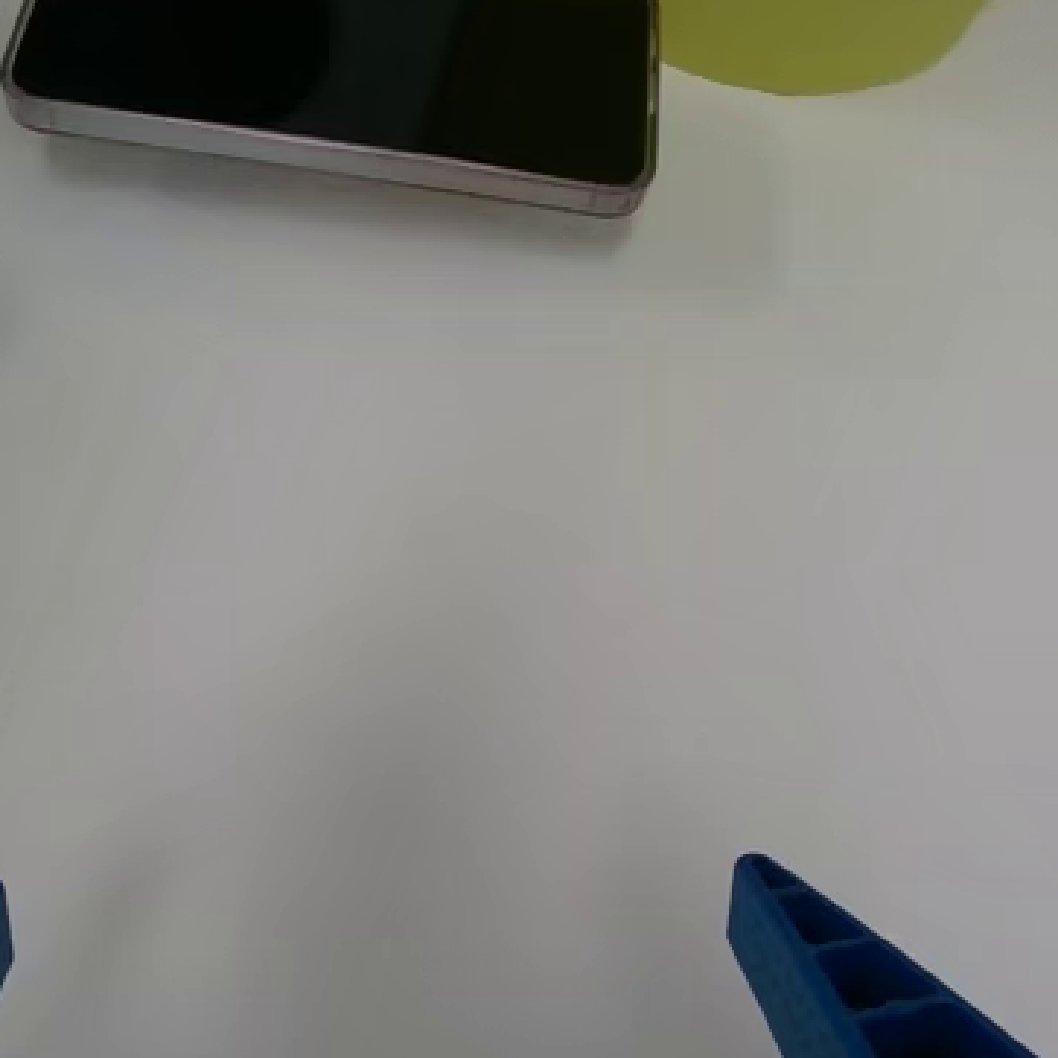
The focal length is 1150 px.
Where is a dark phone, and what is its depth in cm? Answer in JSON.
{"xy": [330, 53], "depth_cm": 28.6}
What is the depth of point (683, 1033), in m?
0.227
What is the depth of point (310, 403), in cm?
28.5
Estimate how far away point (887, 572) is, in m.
0.277
